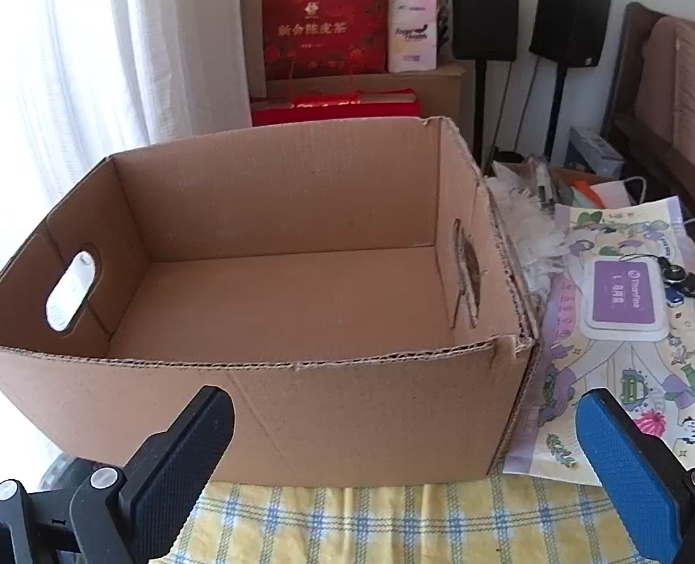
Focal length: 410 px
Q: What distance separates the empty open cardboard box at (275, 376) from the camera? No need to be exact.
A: That's 15 centimetres.
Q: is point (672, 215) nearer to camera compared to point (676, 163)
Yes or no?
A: yes
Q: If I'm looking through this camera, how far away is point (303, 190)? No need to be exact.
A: Somewhere near 38 centimetres.
